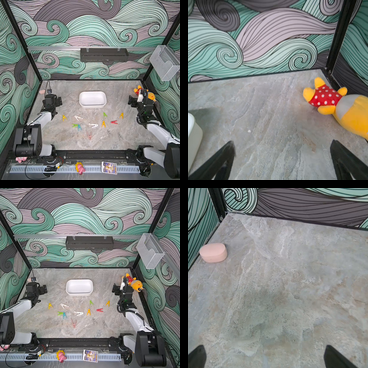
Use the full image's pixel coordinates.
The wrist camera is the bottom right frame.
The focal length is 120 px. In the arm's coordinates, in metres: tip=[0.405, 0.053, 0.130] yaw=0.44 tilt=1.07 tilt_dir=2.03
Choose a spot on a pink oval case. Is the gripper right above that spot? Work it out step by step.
Pink oval case: pixel (213, 253)
Where the gripper would land: (267, 358)
Error right in the image ≈ -0.119 m
Error up in the image ≈ 0.190 m
Image right, in the arm's axes = (cos(yaw), sin(yaw)) = (cos(0.44), sin(0.44)) = (0.905, 0.426)
Image up, in the arm's axes = (-sin(yaw), cos(yaw)) = (-0.426, 0.905)
Move = error right × image right + error up × image up = -0.119 × (0.905, 0.426) + 0.190 × (-0.426, 0.905) = (-0.189, 0.121) m
Goal = tip + move = (0.405, 0.053) + (-0.189, 0.121) = (0.216, 0.174) m
Distance to move = √((-0.189)² + 0.121²) = 0.224 m
Lined up (within 0.02 m)? 0.224 ≥ 0.02, so no
